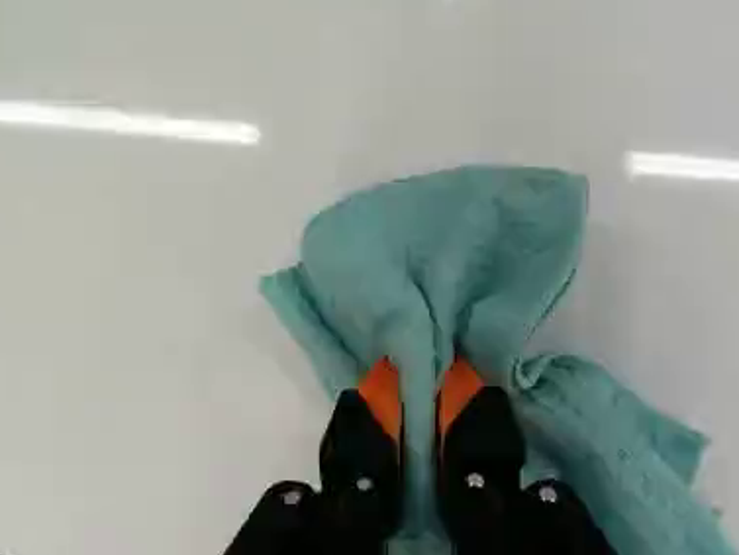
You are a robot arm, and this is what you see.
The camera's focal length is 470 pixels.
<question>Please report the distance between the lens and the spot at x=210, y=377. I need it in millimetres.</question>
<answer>222</answer>
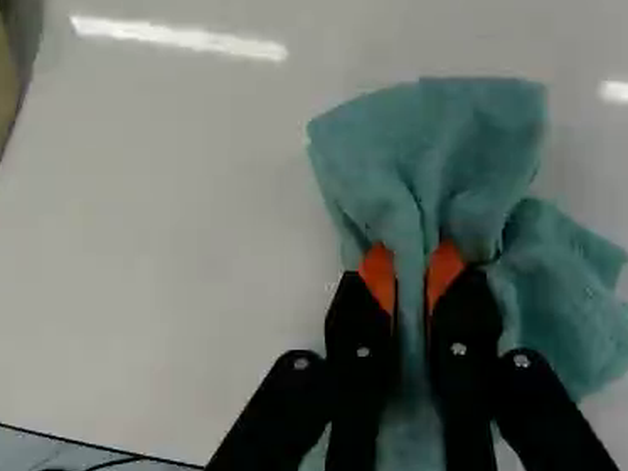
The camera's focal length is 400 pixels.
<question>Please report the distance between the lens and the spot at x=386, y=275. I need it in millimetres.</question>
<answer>132</answer>
